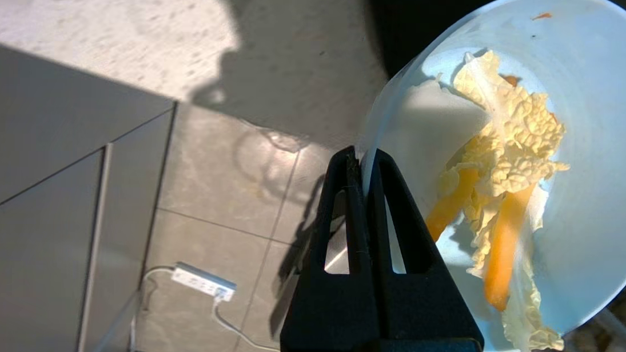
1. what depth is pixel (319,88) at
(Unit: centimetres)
24.1 cm or so.
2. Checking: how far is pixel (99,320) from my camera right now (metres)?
It's about 0.939 m away.
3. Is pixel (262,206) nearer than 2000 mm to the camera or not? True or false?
true
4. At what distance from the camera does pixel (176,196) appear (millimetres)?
Roughly 1201 mm.
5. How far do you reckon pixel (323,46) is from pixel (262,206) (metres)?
1.009 m or so.
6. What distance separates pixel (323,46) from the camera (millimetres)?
231 mm, roughly.
